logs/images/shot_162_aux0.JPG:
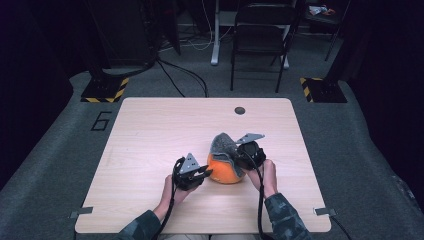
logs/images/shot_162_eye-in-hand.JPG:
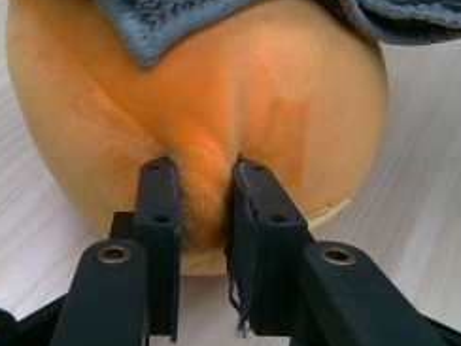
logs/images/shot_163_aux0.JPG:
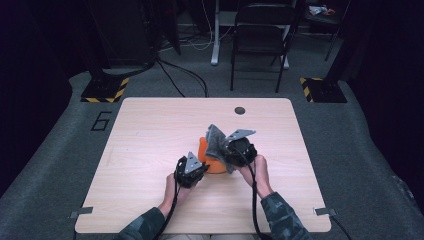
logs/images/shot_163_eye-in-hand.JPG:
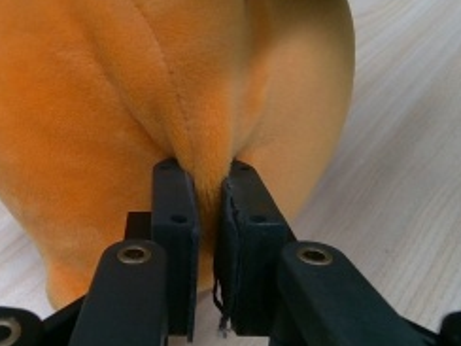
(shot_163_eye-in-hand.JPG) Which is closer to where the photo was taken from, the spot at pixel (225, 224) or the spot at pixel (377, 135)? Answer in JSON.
{"result": "spot at pixel (225, 224)"}

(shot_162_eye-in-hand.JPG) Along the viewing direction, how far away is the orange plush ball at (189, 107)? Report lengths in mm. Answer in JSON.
{"result_mm": 93}

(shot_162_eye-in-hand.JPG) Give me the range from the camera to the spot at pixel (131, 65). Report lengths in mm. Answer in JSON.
{"result_mm": 104}

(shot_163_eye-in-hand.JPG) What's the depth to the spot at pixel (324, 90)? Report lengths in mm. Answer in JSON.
{"result_mm": 119}

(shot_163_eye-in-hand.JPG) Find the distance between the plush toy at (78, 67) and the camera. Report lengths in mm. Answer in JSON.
{"result_mm": 91}

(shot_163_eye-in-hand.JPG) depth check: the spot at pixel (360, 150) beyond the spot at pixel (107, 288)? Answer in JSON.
{"result": true}

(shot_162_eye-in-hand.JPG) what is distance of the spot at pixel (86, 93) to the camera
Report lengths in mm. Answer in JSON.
{"result_mm": 94}

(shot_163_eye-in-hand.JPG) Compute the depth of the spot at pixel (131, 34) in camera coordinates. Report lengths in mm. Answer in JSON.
{"result_mm": 85}

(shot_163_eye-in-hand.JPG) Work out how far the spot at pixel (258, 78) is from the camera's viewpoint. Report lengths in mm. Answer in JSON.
{"result_mm": 100}

